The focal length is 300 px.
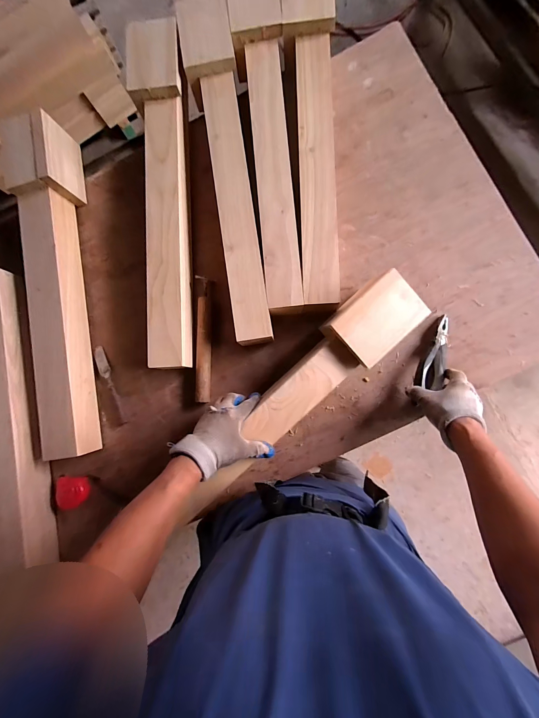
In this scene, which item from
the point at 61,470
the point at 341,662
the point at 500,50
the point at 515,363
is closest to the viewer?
the point at 341,662

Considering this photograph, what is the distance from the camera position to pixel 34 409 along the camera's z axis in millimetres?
653

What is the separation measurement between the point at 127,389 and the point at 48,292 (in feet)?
0.866

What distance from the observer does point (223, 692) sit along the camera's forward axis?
171 mm

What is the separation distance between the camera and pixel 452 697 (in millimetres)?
165

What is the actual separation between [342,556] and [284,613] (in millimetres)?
85

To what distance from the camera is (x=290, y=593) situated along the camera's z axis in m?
0.244

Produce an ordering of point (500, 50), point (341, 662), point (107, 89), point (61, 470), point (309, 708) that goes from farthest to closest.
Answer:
1. point (500, 50)
2. point (107, 89)
3. point (61, 470)
4. point (341, 662)
5. point (309, 708)

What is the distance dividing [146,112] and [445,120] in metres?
0.669

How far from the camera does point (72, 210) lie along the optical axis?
2.325 feet

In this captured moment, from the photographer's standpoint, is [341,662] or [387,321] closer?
[341,662]

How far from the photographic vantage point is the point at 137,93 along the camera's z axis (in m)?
0.637

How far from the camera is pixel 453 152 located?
675 millimetres

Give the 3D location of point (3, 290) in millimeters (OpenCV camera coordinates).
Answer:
(-582, -149, 657)

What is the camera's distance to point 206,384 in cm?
65.3

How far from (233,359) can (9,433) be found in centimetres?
48.5

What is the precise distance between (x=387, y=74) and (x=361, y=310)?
23.62 inches

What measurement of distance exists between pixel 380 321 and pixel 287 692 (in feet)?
1.606

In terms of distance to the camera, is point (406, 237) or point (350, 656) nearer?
point (350, 656)

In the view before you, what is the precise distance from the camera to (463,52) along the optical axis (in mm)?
1656

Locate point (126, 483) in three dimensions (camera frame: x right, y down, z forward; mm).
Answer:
(-327, 285, 687)

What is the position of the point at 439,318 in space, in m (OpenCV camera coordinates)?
(0.359, -0.086, 0.635)

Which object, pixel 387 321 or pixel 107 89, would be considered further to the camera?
pixel 107 89
